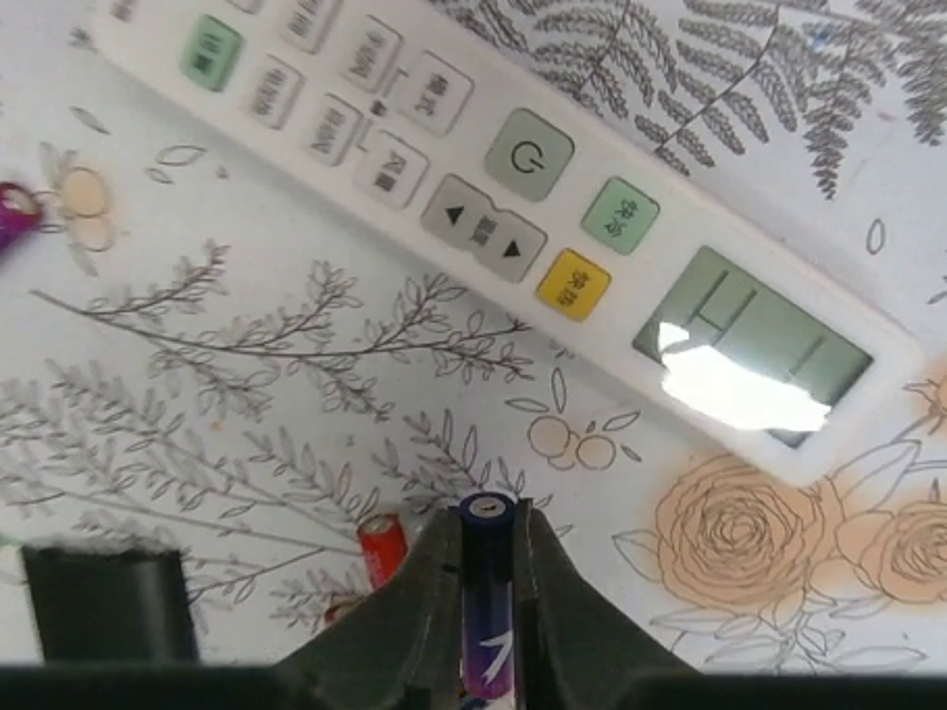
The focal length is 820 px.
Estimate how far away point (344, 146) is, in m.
0.134
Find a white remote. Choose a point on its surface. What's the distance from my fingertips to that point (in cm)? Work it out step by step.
Where the fingertips would meet: pixel (490, 528), depth ≈ 14.9 cm
White remote: pixel (244, 17), depth ≈ 12.8 cm
Ahead = object depth - fingertip depth = 12.8 - 14.9 = -2.1 cm
Right of the fingertips ≈ -3.9 cm
Down from the fingertips ≈ -8.3 cm
Total distance = sqrt(ahead^2 + right^2 + down^2) = sqrt((-2.1)^2 + (-3.9)^2 + (-8.3)^2) = 9.4 cm
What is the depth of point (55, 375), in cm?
17.7
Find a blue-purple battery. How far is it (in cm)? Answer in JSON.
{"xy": [9, 211], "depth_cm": 15.4}
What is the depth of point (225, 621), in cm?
20.0
